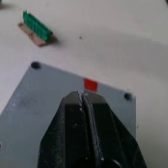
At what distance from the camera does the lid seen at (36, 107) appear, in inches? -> ~4.5 inches
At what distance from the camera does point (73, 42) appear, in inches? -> ~10.0 inches
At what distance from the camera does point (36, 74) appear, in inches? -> ~5.1 inches
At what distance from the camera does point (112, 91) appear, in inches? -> ~5.6 inches
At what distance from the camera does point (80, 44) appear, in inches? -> ~10.1 inches
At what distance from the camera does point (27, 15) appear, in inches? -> ~9.4 inches
